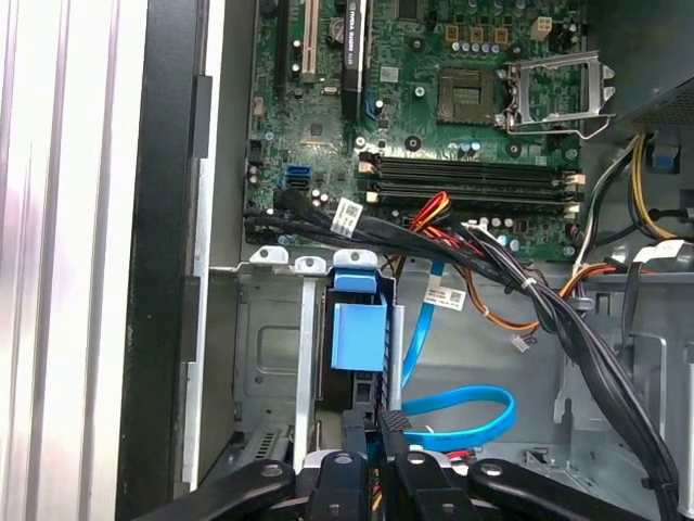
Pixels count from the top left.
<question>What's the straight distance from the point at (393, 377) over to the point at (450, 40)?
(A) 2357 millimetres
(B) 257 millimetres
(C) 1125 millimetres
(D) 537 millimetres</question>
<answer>B</answer>
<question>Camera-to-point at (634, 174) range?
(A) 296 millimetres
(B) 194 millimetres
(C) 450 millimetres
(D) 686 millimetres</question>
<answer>A</answer>
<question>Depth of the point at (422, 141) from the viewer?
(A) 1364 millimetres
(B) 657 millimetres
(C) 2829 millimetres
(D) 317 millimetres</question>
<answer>D</answer>
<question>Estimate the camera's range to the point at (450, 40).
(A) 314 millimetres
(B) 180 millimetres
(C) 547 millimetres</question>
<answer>A</answer>
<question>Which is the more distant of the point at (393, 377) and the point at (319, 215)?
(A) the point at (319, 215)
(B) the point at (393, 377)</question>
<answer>A</answer>
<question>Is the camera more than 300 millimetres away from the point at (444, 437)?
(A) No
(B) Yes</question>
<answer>A</answer>
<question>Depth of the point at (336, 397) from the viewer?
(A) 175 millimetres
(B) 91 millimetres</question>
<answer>A</answer>
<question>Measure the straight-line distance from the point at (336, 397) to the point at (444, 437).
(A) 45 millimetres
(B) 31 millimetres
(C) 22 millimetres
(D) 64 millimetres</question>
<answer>A</answer>
